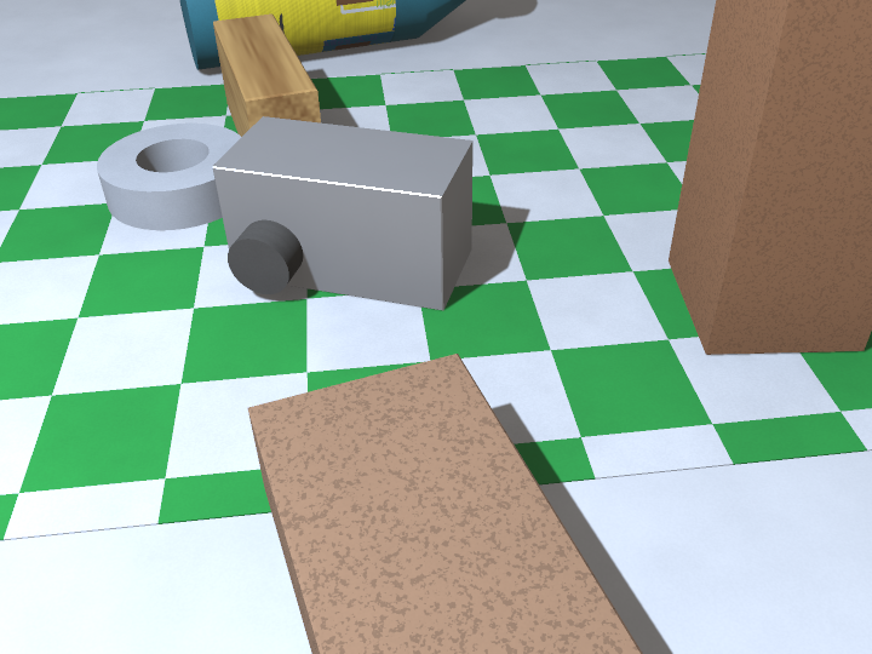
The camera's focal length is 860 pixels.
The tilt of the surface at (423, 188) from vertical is 88 degrees.
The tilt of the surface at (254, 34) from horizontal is 0 degrees.
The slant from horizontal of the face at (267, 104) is 89 degrees.
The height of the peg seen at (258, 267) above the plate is 13 mm.
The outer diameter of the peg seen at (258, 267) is 25 mm.
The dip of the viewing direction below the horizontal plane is 39 degrees.
